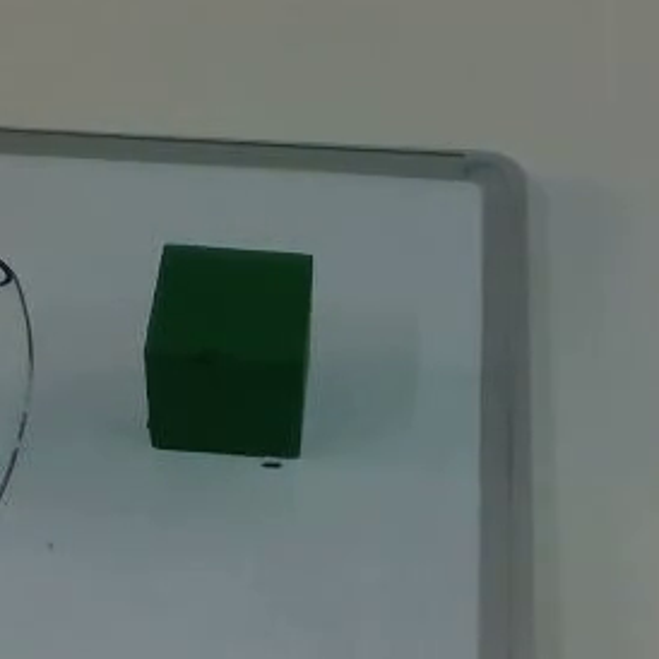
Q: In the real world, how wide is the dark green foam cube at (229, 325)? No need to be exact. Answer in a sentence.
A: It measures about 5 cm.
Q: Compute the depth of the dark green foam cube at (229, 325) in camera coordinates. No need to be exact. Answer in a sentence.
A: I'd estimate 46 cm.
